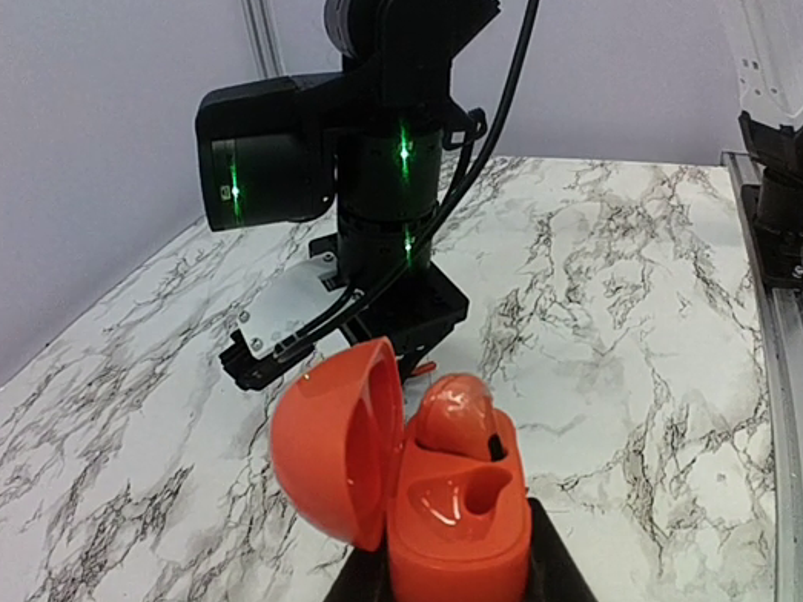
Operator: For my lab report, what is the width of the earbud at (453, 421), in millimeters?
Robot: 13 mm.
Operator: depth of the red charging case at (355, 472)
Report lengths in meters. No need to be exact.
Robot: 0.06 m.
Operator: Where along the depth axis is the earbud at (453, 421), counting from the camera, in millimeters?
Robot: 82 mm.
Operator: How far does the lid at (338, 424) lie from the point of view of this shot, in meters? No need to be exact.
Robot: 0.06 m.
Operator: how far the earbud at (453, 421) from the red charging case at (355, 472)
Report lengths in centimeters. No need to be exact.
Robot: 2 cm.
